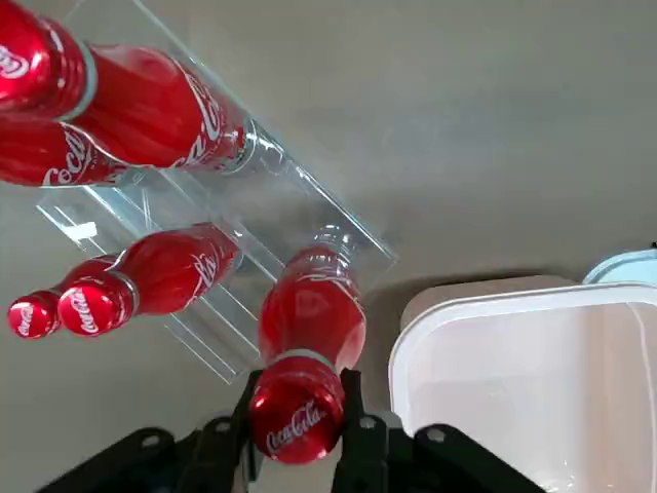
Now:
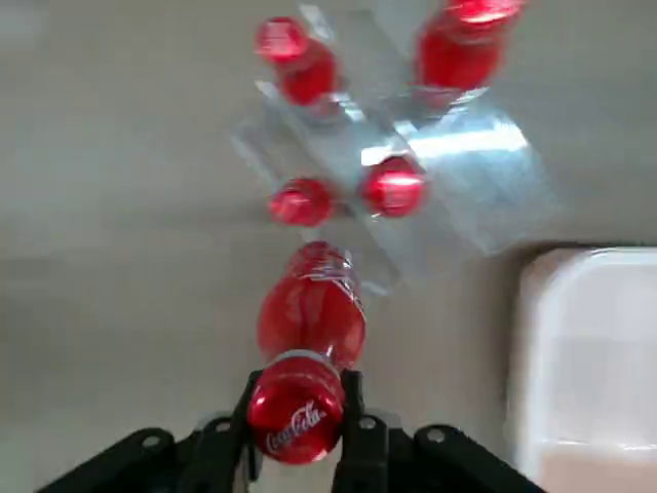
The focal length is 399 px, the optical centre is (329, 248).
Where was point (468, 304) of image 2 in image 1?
hidden
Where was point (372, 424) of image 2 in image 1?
on the gripper
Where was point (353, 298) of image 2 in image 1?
moved
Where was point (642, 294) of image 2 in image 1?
[522, 325]
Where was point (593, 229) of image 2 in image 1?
[462, 262]
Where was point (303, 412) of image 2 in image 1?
moved
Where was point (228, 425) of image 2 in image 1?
on the gripper
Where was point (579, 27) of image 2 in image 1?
[405, 49]
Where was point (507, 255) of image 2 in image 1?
[377, 301]
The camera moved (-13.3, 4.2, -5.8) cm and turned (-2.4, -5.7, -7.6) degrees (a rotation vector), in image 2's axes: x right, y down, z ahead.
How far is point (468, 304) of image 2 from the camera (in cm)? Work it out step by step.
Match in image 1: hidden, so can't triangulate
Depth ≈ 52.0 cm
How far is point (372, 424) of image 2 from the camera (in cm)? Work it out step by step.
Match in image 1: it moves with the camera, so can't triangulate
Depth ≈ 10.6 cm
